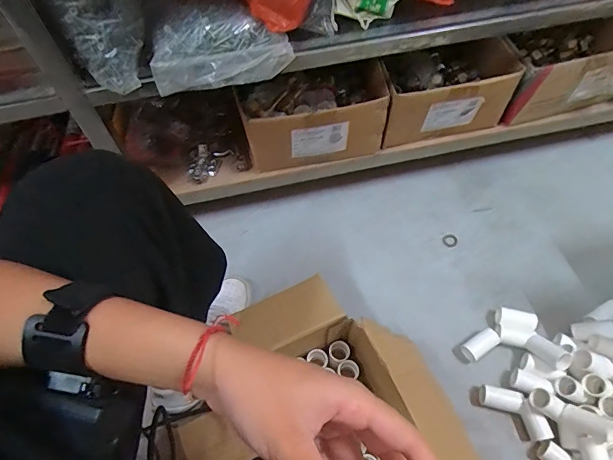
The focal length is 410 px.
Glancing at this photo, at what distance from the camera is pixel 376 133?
0.654 m

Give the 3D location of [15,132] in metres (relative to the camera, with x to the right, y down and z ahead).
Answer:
(-0.456, -0.153, 0.626)

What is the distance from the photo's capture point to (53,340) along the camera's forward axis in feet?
0.714

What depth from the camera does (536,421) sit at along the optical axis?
0.578m

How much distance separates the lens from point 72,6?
0.386 m

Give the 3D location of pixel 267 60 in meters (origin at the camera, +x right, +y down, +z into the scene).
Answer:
(-0.047, -0.205, 0.495)

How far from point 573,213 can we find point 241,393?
79.9cm

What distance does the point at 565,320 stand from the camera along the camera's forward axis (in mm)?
665

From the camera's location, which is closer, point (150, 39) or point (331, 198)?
point (150, 39)

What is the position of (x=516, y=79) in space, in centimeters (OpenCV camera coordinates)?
(31.9, -23.0, 63.6)

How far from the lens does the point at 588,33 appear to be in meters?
0.737

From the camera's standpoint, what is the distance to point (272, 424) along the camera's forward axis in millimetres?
195

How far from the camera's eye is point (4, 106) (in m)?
0.453

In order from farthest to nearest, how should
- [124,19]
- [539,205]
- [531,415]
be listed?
[539,205] → [531,415] → [124,19]

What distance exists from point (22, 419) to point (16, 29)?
428mm

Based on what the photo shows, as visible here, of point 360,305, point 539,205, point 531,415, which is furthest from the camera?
point 539,205

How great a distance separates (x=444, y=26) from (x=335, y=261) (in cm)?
40.6

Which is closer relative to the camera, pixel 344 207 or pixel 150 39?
pixel 150 39

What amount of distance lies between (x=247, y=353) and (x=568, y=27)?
0.830 metres

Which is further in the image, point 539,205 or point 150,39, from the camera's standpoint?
point 539,205

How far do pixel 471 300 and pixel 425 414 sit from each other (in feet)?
0.845

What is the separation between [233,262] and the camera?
73.9 centimetres

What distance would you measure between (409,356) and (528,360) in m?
0.200
